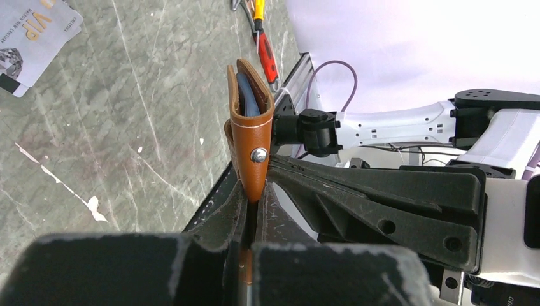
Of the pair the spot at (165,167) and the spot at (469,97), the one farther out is the spot at (469,97).
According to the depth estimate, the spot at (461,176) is 0.152 meters from the camera.
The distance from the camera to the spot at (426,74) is 0.677 meters.
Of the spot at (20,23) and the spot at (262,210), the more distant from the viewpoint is the spot at (20,23).
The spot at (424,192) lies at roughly 0.156 meters from the camera.
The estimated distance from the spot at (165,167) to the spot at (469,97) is 0.479 meters.
